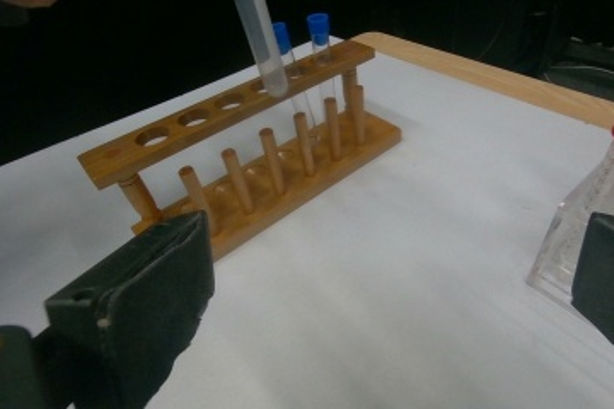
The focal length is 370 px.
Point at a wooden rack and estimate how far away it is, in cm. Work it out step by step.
Location: (263, 188)
Edges: (137, 211), (365, 111)
Span in the image = sqrt((365 - 137)**2 + (211 - 111)**2) = 249 px
Physical span ~ 19.3 cm
Distance = focal length * physical span / span in the image = 370 * 19.3 / 249 = 28.7 cm
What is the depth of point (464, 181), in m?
0.319
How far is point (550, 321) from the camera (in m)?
0.223
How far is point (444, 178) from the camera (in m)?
0.323
